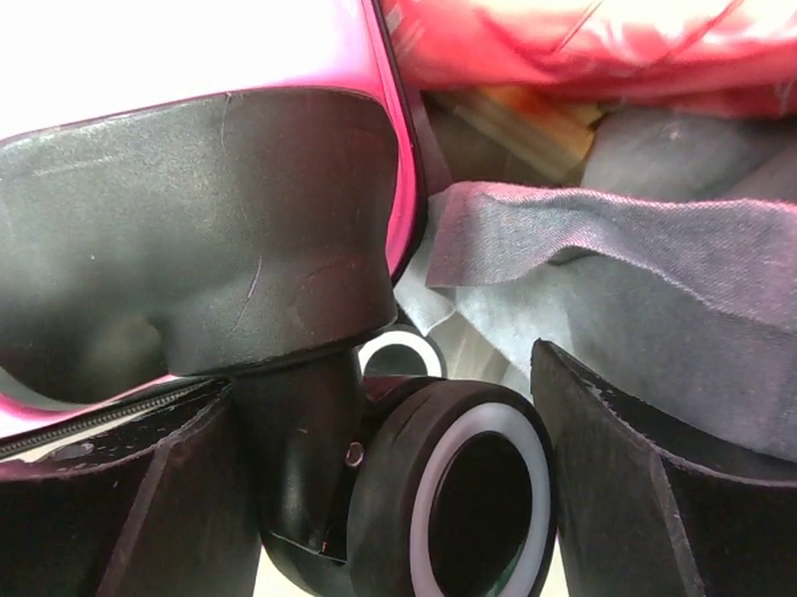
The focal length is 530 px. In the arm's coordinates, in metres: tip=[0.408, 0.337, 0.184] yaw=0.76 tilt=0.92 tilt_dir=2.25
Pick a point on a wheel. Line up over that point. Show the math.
Wheel: at (467, 491)
Where the gripper would land: (420, 350)
Offset right in the image ≈ 0.005 m
Offset up in the image ≈ -0.023 m
Image right, in the arm's axes = (cos(yaw), sin(yaw)) = (cos(0.76), sin(0.76)) = (0.725, 0.689)
Image up, in the arm's axes = (-sin(yaw), cos(yaw)) = (-0.689, 0.725)
Move = offset right × image right + offset up × image up = 0.005 × (0.725, 0.689) + (-0.023) × (-0.689, 0.725) = (0.019, -0.013) m
Target = tip + move = (0.408, 0.337) + (0.019, -0.013) = (0.427, 0.324) m
Distance to move = √(0.019² + (-0.013)²) = 0.023 m
Already lined up (within 0.02 m)? 0.023 ≥ 0.02, so no
